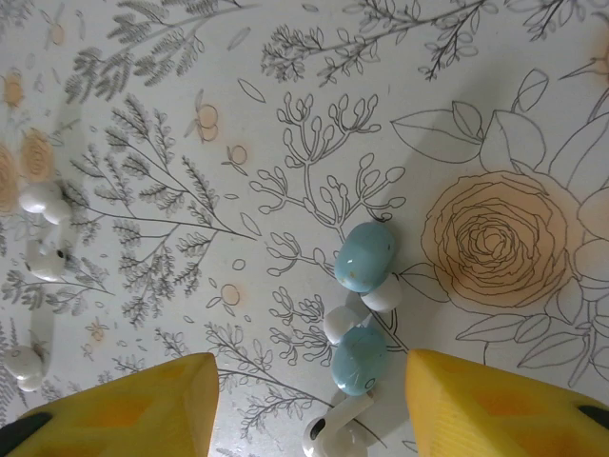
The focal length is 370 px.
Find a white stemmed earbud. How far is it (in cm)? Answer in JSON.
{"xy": [22, 362], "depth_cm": 21.4}
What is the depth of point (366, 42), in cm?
11.0
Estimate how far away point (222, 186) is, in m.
0.142
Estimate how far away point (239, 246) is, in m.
0.143
